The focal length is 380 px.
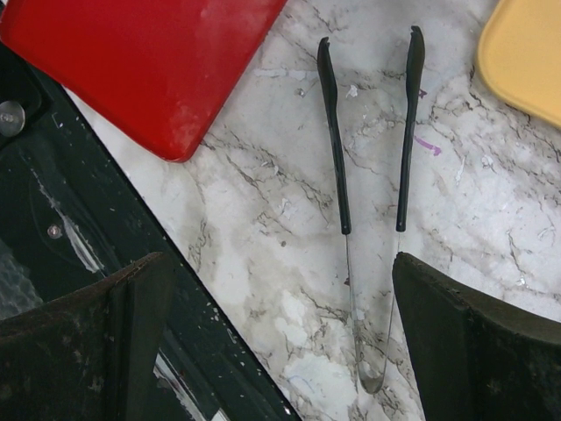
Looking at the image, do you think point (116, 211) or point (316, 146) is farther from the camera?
point (116, 211)

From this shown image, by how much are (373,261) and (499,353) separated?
19.6 centimetres

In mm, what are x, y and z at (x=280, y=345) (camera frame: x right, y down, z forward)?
(1, 100, 282)

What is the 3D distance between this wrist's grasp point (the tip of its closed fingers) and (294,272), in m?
0.13

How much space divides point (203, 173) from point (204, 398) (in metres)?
0.17

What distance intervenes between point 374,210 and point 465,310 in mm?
180

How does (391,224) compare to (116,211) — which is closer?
(391,224)

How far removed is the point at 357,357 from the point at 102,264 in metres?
0.21

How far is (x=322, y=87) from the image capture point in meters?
0.25

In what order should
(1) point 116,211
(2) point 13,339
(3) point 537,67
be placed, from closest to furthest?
(2) point 13,339
(3) point 537,67
(1) point 116,211

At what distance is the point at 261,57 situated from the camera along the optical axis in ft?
0.91

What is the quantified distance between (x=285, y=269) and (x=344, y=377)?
0.09 m

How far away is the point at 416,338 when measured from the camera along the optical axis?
4.68 inches

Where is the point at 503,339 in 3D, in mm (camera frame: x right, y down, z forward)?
(42, 24, 69)

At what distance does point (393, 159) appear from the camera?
259 millimetres

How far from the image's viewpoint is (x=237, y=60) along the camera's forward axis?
28.0cm

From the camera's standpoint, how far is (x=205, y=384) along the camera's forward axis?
29.7 centimetres

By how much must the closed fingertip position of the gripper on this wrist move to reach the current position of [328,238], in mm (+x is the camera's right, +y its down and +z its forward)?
(34, 0, 123)

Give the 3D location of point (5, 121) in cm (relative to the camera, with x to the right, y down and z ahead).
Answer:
(-23.0, -7.5, 32.5)

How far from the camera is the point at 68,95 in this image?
0.32 meters

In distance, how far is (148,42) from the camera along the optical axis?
0.30m

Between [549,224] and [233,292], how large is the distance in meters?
0.22

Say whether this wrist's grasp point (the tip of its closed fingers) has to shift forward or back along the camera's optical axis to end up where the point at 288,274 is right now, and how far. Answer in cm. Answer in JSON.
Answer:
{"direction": "forward", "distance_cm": 13.0}

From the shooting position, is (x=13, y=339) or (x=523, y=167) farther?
(x=523, y=167)

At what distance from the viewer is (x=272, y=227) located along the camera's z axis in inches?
11.06

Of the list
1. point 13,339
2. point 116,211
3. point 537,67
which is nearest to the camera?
point 13,339

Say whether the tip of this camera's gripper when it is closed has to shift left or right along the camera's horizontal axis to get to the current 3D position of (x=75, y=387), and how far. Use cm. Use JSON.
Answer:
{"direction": "left", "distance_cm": 4.7}
